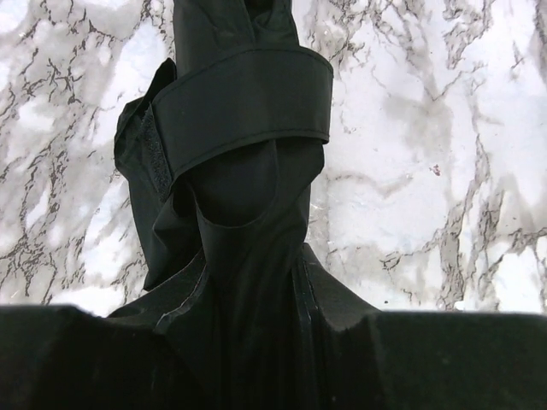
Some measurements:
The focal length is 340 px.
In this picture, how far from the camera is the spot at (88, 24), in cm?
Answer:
17.1 centimetres, roughly.
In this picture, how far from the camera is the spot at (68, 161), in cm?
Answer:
15.6 centimetres, roughly.
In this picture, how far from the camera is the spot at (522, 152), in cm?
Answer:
23.5 centimetres, roughly.
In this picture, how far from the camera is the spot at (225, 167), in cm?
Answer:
9.6 centimetres, roughly.
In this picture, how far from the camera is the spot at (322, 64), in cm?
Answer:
11.1 centimetres, roughly.
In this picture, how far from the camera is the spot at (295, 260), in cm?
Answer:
11.5 centimetres, roughly.
